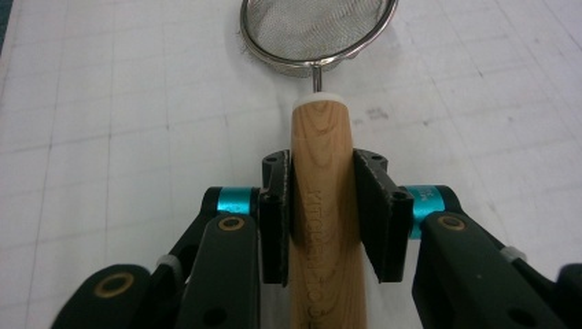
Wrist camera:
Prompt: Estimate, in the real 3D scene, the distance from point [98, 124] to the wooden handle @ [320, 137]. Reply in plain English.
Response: Between point [98, 124] and the wooden handle @ [320, 137], the distance is 9.7 centimeters.

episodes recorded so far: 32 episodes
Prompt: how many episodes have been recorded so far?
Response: 32 episodes

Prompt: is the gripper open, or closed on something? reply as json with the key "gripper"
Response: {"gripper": "closed on something"}

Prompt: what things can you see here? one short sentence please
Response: a mesh strainer with a wooden handle, black gripper fingers with shiny blue parts, and a white surface with faint grid lines.

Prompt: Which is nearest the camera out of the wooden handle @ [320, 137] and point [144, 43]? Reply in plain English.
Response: Of the two, the wooden handle @ [320, 137] and point [144, 43], the one nearest the camera is the wooden handle @ [320, 137].

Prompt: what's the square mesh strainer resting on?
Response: the strainer is round, and it's over a white surface

